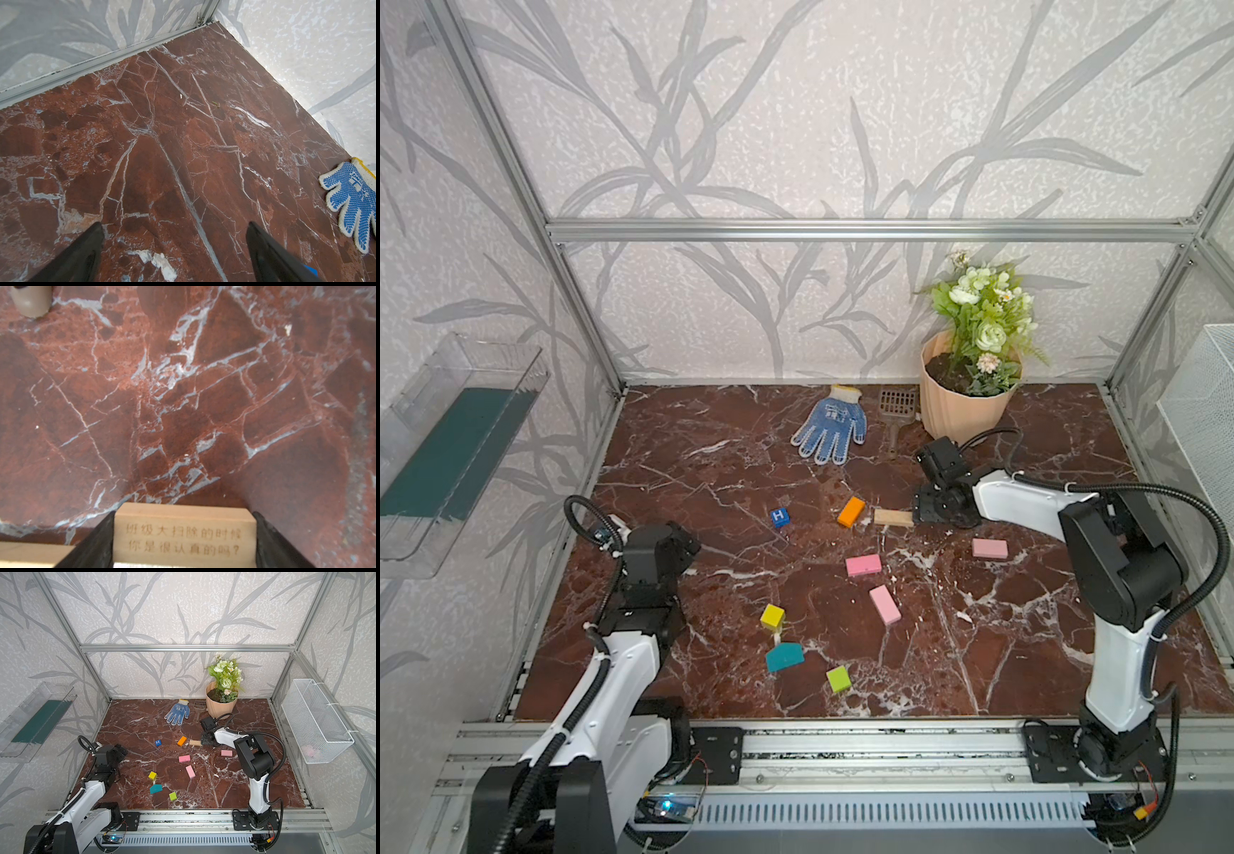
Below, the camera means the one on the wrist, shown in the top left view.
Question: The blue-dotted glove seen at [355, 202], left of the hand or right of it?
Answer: Looks like right.

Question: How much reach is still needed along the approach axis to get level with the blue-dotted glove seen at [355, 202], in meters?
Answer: 0.167m in the pointing direction.

